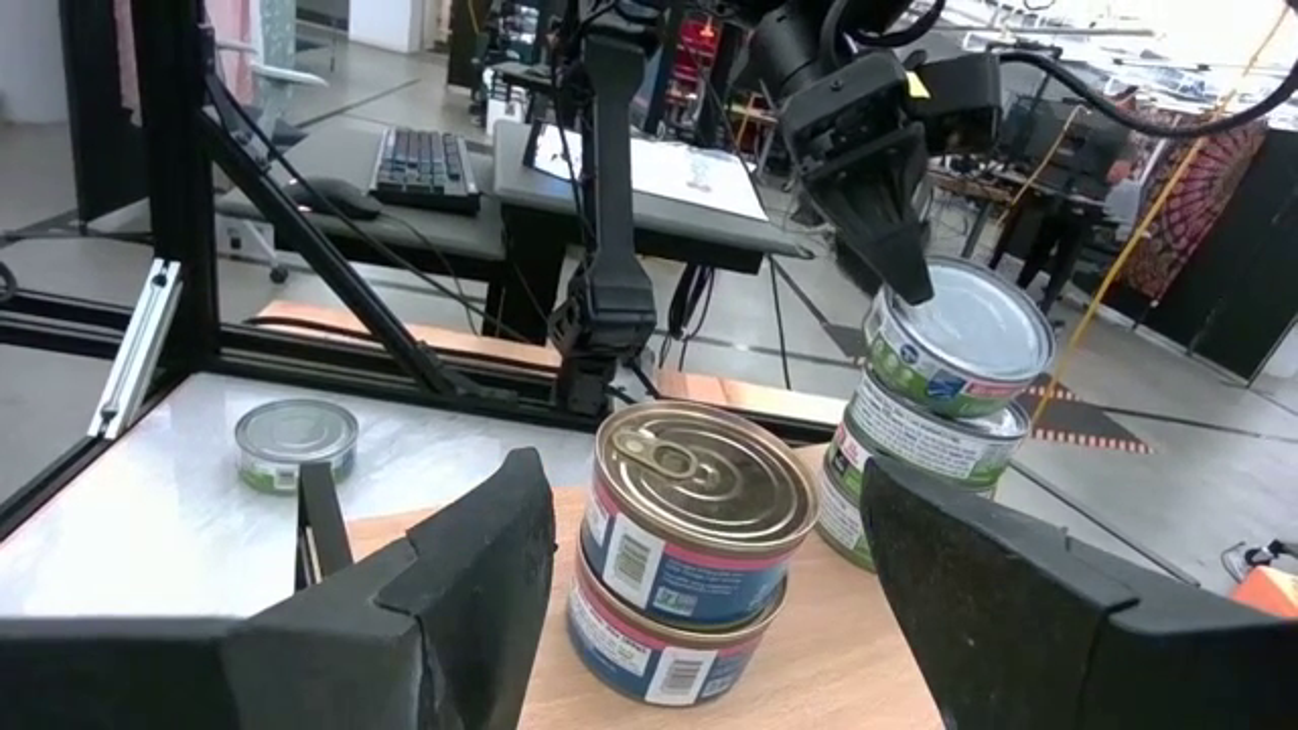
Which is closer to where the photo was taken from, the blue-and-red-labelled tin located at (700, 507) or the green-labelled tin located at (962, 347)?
That's the blue-and-red-labelled tin.
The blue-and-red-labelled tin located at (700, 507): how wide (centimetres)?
Just about 7.5 centimetres.
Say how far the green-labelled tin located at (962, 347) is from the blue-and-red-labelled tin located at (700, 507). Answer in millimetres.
It comes to 167 millimetres.
